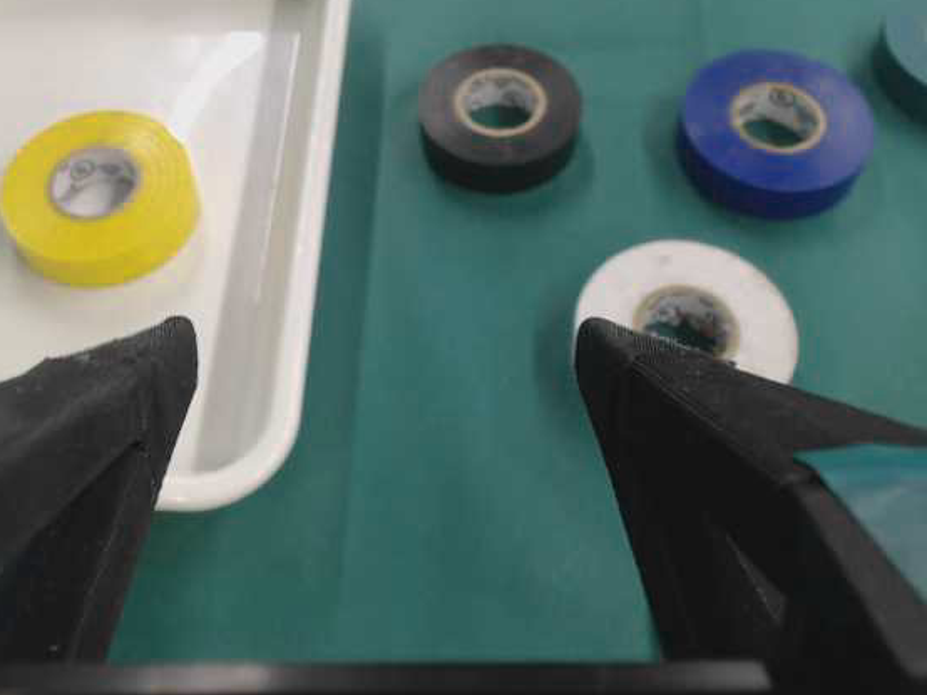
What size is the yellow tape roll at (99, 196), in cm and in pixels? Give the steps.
True size ≈ 7.2 cm
Edge pixels: (10, 235), (187, 164)
Size in the image = √((187 − 10)² + (235 − 164)²) = 191 px
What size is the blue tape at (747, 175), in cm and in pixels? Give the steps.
True size ≈ 7.3 cm
Edge pixels: (681, 119), (869, 150)
Size in the image = √((869 − 681)² + (150 − 119)²) = 191 px
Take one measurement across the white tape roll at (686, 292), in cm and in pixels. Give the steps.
True size ≈ 7.2 cm
Edge pixels: (593, 275), (796, 327)
Size in the image = √((796 − 593)² + (327 − 275)²) = 210 px
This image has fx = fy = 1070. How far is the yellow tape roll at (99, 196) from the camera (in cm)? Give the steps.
Depth = focal length × true size ÷ size in the image = 1070 × 7.2 ÷ 191 = 40.3 cm
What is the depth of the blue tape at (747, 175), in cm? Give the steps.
Depth = focal length × true size ÷ size in the image = 1070 × 7.3 ÷ 191 = 40.9 cm
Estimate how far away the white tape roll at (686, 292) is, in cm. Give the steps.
Depth = focal length × true size ÷ size in the image = 1070 × 7.2 ÷ 210 = 36.7 cm
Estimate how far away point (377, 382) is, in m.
0.390
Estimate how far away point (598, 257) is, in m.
0.416
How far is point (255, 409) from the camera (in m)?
0.378
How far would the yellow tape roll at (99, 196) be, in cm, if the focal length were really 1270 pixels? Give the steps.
Depth = focal length × true size ÷ size in the image = 1270 × 7.2 ÷ 191 = 47.9 cm
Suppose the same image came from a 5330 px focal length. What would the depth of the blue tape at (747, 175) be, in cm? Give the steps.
Depth = focal length × true size ÷ size in the image = 5330 × 7.3 ÷ 191 = 203.7 cm
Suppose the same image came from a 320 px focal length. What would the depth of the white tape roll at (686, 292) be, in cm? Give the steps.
Depth = focal length × true size ÷ size in the image = 320 × 7.2 ÷ 210 = 11.0 cm
